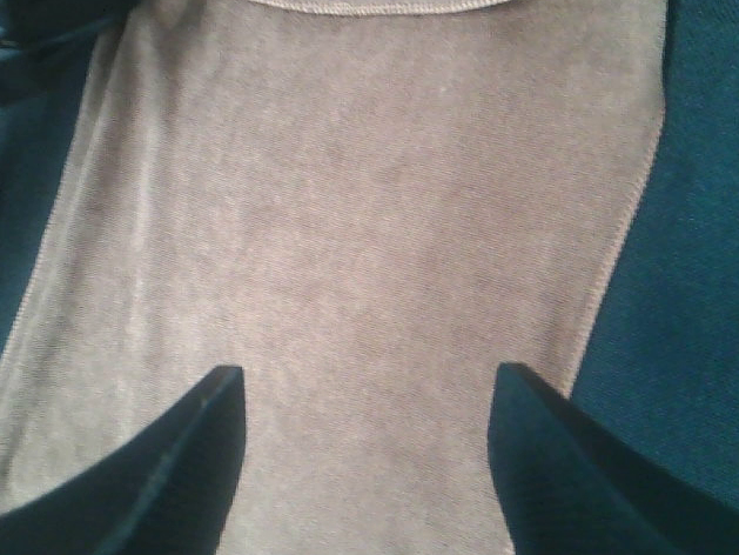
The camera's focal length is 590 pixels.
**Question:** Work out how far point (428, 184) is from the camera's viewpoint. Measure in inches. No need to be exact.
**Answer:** 11

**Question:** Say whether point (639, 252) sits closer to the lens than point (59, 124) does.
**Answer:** yes

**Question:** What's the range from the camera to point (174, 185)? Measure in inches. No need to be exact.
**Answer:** 13

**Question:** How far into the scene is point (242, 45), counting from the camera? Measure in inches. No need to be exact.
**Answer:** 12

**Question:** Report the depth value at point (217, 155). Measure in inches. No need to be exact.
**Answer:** 12

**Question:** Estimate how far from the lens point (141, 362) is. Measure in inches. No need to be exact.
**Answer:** 13

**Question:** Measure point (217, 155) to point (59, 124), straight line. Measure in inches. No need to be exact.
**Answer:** 5

